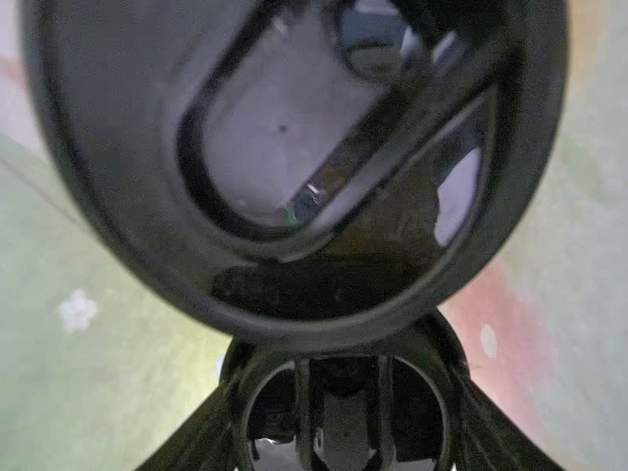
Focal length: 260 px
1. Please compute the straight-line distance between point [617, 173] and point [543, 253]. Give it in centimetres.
I get 6.3 cm.
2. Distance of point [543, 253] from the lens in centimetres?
Close to 17.2 cm.
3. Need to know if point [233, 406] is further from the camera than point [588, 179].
no
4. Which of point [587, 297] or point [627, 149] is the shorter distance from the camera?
Point [627, 149] is in front.
